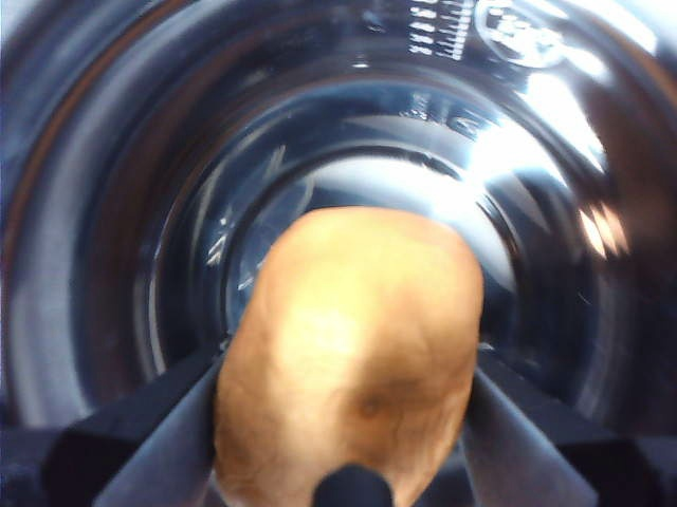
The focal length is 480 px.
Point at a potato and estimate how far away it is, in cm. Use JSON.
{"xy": [349, 350], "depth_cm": 8.2}
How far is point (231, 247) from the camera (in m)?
0.179
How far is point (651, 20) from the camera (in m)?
0.105
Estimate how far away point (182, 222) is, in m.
0.165
